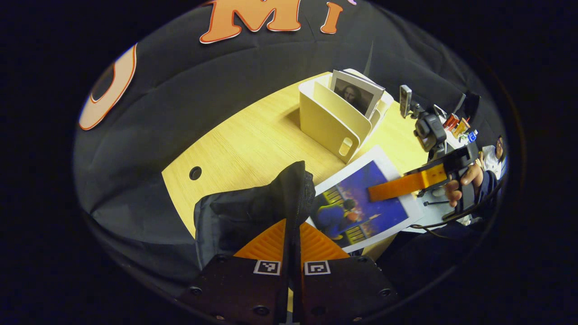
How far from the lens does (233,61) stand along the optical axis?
333 millimetres

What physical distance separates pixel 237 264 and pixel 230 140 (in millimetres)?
494

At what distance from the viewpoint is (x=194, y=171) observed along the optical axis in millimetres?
428

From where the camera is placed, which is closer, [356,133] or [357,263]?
[357,263]

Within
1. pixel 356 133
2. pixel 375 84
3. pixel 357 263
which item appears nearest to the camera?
pixel 357 263

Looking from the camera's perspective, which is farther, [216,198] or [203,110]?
[203,110]

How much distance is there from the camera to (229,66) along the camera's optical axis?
34.2cm

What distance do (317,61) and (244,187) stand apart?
75.6 cm

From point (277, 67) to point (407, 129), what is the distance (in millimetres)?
681

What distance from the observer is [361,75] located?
1.482 ft

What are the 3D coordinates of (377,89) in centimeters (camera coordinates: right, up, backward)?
(23.2, 22.6, -27.4)

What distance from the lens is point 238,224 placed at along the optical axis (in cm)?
29.5

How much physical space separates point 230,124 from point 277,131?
0.20 meters

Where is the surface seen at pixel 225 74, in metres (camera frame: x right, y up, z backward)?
(-0.211, 0.346, -0.358)

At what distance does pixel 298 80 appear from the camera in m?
0.65

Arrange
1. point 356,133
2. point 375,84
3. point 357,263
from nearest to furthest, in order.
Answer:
point 357,263 → point 375,84 → point 356,133

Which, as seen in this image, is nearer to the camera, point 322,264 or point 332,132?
point 322,264

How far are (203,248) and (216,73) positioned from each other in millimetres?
564

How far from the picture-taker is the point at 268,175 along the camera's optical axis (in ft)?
1.37

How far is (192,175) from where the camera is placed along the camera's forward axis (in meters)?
0.42

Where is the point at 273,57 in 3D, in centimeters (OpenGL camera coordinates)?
(-5.9, 49.0, -42.2)

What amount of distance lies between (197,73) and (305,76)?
0.59m

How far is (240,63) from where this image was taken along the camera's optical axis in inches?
14.19
